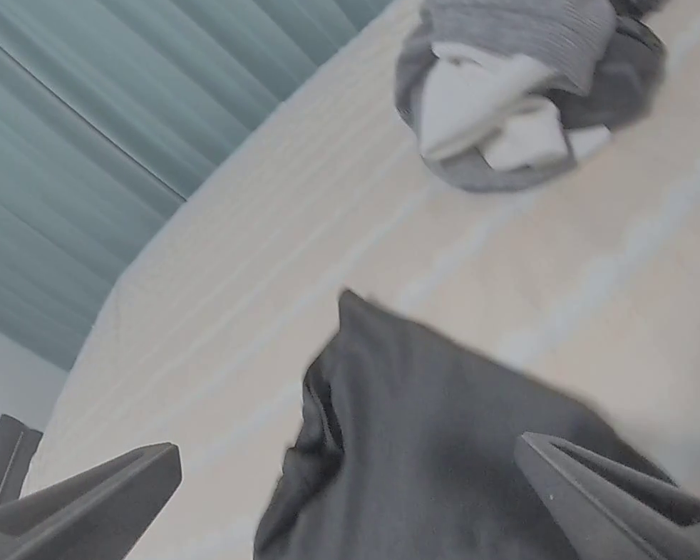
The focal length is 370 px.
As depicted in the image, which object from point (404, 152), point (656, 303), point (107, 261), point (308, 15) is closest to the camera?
point (656, 303)

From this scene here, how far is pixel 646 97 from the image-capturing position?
0.172m

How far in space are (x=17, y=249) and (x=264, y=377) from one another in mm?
2001

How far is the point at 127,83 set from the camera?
45.47 inches

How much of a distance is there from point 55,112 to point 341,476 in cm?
171.3

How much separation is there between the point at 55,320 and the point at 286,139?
6.426ft

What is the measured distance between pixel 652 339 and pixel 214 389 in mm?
333

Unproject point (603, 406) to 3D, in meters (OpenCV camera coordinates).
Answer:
(0.099, 0.050, 0.125)

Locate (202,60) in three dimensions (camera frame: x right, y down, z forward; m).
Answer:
(-0.541, -0.802, 1.164)

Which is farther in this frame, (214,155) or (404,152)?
(214,155)

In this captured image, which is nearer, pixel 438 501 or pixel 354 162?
pixel 438 501

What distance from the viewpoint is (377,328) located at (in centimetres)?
21.0

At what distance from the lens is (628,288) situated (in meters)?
0.141

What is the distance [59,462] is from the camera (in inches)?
23.98

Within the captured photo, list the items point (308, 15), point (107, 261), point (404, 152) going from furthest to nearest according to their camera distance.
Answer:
1. point (107, 261)
2. point (308, 15)
3. point (404, 152)

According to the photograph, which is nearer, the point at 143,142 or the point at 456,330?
the point at 456,330

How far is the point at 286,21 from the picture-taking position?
1.132 m

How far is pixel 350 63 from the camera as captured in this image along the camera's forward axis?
2.526ft

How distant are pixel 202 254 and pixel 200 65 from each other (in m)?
0.957

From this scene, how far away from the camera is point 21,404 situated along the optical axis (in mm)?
1703

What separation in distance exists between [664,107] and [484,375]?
0.192 meters

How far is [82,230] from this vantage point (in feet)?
4.854

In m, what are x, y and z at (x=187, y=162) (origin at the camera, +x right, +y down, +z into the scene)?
(-0.664, -0.476, 1.392)
